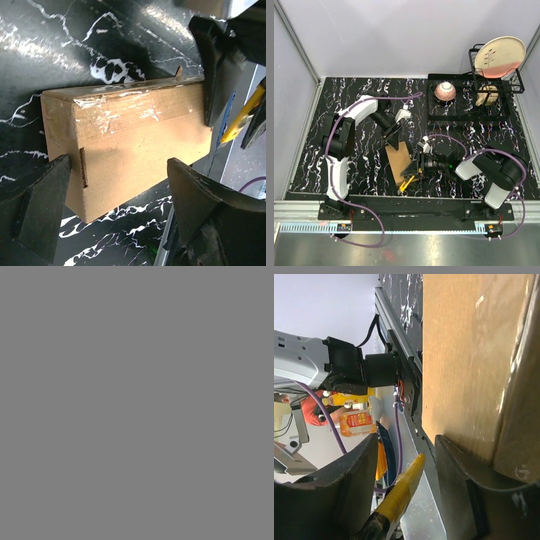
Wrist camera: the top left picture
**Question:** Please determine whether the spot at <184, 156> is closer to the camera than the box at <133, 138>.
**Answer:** no

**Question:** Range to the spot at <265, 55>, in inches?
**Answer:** Roughly 7.3 in from the viewpoint.

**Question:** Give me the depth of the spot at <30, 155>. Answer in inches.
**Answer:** That's 6.9 in.

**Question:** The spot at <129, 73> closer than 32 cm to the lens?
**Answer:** yes

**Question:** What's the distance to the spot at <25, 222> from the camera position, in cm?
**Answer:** The camera is 8.3 cm from the spot at <25, 222>.

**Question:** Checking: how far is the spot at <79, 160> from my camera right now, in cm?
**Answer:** It's roughly 14.3 cm from the lens.

